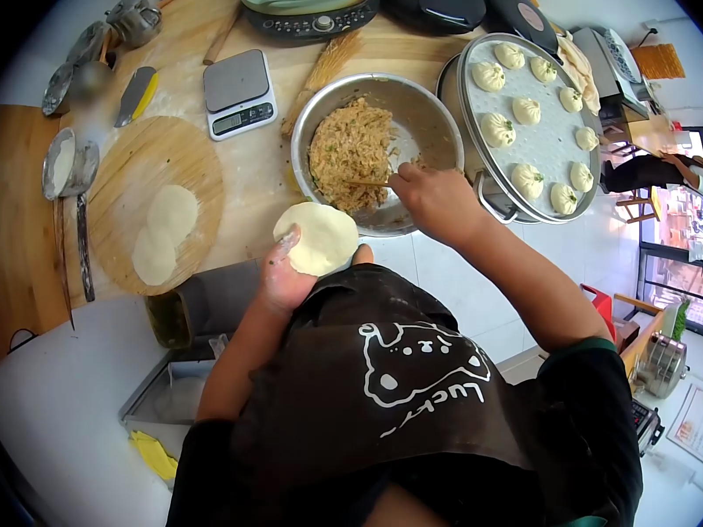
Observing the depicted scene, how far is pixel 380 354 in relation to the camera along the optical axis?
0.24 m

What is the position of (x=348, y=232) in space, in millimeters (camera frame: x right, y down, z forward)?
(-4, -44, 387)

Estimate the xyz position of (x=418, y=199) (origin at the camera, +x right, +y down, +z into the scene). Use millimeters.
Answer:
(77, -75, 301)

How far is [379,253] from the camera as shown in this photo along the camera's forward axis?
1.34 meters

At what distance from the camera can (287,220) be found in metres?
0.37

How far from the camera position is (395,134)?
46.0 centimetres

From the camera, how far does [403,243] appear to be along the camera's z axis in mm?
1364

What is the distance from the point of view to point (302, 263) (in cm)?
39.6

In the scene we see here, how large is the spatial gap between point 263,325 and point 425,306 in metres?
0.25

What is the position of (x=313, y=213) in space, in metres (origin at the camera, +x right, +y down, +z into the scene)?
(-0.051, -0.067, 0.360)

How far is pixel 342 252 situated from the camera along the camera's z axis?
0.40 m

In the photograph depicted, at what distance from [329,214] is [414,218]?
0.12 meters

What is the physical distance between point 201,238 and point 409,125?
43.5 cm

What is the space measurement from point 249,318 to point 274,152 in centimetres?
29.6

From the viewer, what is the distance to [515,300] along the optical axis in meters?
0.28

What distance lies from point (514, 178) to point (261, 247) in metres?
0.48

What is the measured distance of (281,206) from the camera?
464mm

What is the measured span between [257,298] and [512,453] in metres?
0.36
